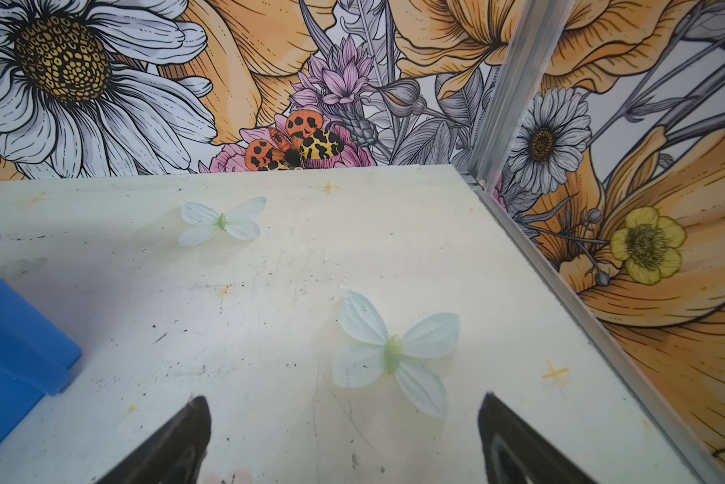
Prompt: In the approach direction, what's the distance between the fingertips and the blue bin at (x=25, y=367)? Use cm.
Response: 5.4 cm.

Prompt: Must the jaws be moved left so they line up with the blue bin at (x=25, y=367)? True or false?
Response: True.

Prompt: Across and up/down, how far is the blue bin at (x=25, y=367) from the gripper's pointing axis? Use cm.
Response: Left by 19.8 cm and down by 4.7 cm.

